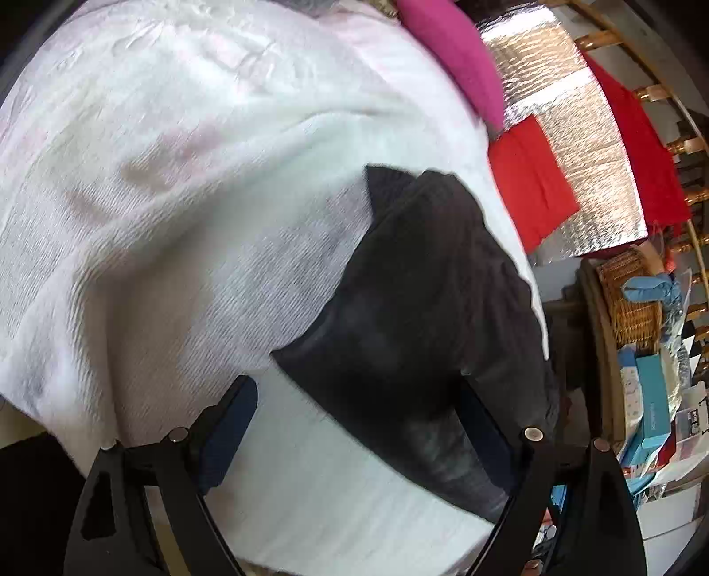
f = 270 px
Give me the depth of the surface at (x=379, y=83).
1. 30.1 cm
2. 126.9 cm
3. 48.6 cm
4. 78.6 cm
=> 1
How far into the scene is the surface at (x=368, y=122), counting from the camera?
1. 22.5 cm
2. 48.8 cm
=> 1
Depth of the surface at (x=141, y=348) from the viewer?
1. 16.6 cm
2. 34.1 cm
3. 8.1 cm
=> 3
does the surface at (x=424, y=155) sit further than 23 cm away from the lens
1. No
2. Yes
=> 2
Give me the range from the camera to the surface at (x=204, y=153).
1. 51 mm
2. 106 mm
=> 2
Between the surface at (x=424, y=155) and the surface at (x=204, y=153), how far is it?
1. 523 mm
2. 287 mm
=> 2
